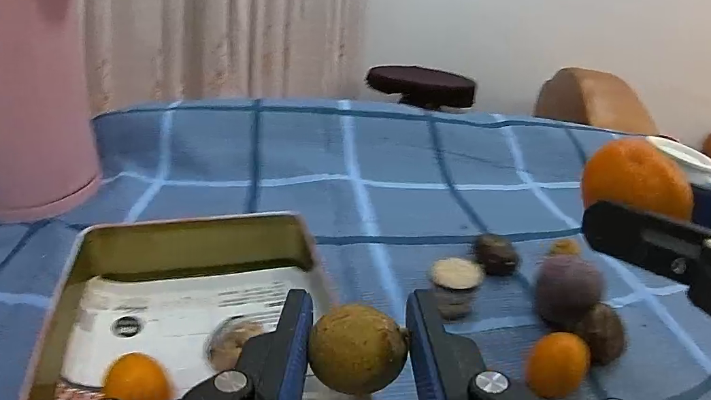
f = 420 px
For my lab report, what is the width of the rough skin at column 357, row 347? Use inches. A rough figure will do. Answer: Approx. 1 inch
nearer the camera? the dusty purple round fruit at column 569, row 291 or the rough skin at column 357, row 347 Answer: The rough skin
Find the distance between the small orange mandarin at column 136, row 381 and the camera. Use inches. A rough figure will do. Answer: Approx. 6 inches
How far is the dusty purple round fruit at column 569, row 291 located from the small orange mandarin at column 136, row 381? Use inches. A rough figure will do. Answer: Approx. 10 inches
